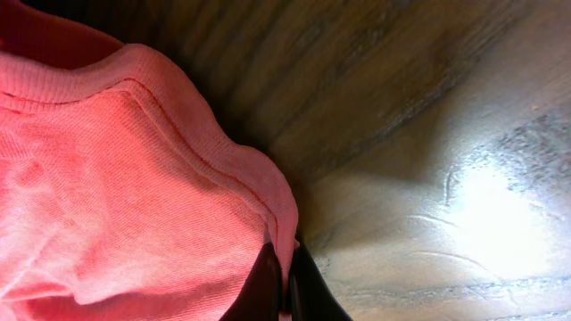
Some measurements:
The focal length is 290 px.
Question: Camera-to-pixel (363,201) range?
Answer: 3.1 in

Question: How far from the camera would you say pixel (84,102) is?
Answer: 3.0 in

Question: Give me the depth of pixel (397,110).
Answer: 2.5 in

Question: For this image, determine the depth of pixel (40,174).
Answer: 4.0 in

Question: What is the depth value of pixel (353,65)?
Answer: 2.4 in

